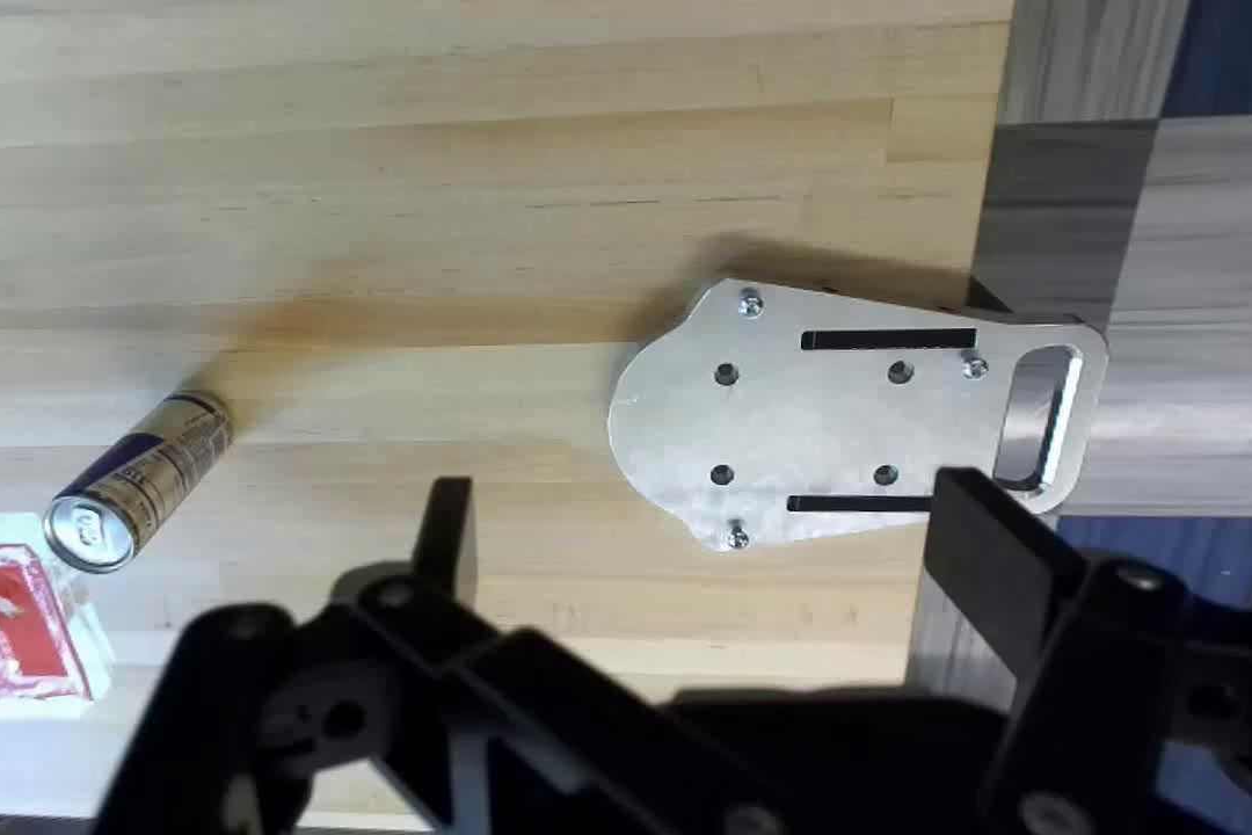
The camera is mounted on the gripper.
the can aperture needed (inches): 2.0
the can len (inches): 5.4
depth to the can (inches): 17.9
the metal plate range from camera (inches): 20.5
